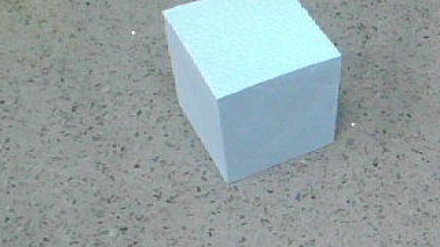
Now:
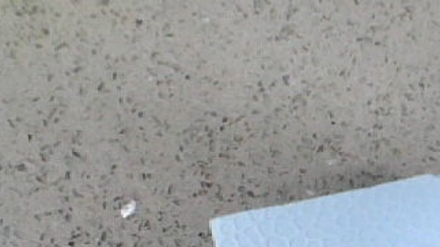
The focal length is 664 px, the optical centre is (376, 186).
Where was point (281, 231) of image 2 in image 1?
[201, 10]
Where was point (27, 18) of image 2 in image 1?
[16, 12]
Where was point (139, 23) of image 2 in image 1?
[88, 4]
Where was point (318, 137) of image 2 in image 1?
hidden
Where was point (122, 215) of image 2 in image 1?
[102, 92]
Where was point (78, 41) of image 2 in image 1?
[51, 17]
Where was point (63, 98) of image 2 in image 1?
[49, 44]
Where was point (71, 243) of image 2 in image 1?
[72, 110]
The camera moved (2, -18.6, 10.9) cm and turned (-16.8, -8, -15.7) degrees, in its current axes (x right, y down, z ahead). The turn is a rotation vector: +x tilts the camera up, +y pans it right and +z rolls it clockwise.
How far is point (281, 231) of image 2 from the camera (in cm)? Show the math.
Match in image 1: (201, 10)
Lens distortion: small
With the camera's turn undone = (201, 10) rotated by (16.8, 8, 15.7) degrees = (368, -249)
Parallax in y = -249 − 231 = -480 px
Pixels from centre = -249 − 186 = -435 px
Depth = (focal length × move down − pixels from centre × move ahead) ÷ parallax = (664 × (-18.6) − (-435) × 10.9) ÷ (-480) = (-12350.4 − (-4741.5)) ÷ (-480) = -7608.9 ÷ (-480) = 15.9 cm
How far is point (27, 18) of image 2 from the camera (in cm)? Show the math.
Match in image 1: (16, 12)
Lens distortion: too large to triangulate
Depth ≈ 23.4 cm
